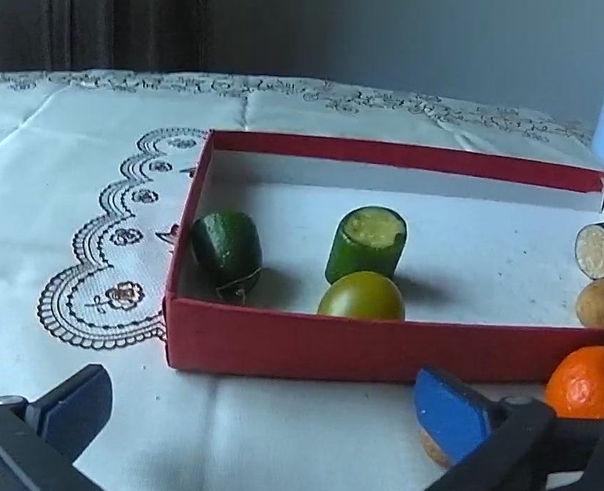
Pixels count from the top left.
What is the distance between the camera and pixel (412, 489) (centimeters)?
15.8 centimeters
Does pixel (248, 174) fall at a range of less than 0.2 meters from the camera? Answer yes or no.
No
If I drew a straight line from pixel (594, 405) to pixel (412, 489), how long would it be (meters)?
0.073 meters
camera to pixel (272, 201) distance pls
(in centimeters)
32.6 centimeters
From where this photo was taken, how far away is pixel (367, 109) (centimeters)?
56.4 centimeters
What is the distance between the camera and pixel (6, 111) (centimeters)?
44.4 centimeters
